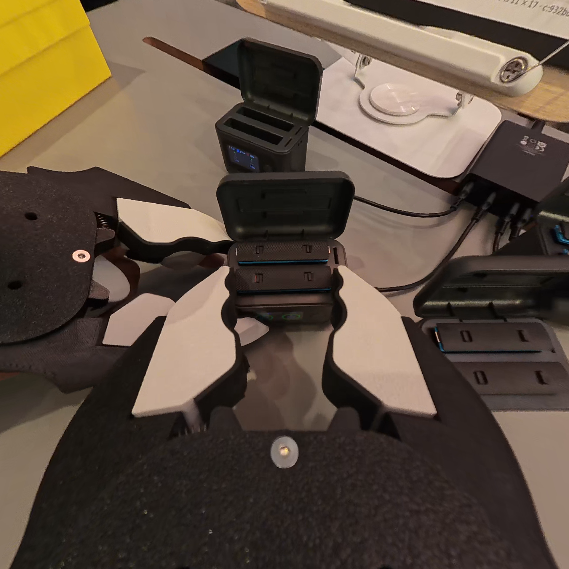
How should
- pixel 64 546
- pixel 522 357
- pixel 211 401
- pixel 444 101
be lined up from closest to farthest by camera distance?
1. pixel 64 546
2. pixel 211 401
3. pixel 522 357
4. pixel 444 101

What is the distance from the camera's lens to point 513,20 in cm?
13.7

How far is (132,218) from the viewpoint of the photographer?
0.126 meters

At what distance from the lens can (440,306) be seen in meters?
0.134

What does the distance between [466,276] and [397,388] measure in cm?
7.3

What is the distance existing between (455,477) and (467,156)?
31.9 cm

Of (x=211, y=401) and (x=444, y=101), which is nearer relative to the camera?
(x=211, y=401)

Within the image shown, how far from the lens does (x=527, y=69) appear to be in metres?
0.133

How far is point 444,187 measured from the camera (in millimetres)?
246

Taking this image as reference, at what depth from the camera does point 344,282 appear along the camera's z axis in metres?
0.111

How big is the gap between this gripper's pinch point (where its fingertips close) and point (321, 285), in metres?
0.024

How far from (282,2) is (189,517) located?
289 mm

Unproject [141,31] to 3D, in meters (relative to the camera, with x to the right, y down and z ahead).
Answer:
(-0.231, -0.408, 0.385)

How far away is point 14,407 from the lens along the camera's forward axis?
0.159 metres

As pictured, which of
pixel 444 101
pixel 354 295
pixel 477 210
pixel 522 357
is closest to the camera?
pixel 354 295

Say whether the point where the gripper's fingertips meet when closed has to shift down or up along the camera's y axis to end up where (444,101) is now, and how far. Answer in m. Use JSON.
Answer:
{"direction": "up", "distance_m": 0.215}

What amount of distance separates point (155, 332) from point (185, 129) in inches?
11.48

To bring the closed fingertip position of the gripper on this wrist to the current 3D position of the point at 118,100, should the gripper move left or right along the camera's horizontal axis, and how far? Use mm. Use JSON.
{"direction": "left", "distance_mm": 213}

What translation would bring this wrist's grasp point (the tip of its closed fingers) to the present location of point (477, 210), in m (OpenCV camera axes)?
(0.173, -0.058, 0.070)

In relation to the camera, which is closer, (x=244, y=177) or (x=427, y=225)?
(x=244, y=177)

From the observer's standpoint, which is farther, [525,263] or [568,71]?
[568,71]

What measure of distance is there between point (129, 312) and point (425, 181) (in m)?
0.288

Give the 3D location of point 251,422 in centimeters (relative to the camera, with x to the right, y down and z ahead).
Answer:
(-2.2, 9.0, 15.6)

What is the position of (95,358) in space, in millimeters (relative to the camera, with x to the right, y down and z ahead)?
(-78, 30, 99)

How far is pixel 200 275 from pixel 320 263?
0.359 ft

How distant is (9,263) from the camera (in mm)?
90

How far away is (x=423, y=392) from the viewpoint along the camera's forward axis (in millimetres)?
65
